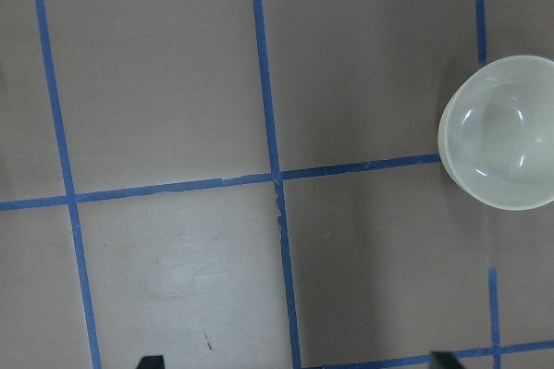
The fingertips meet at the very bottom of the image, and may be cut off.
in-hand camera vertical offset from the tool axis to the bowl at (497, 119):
12 cm up
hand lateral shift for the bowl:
25 cm right
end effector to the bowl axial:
34 cm
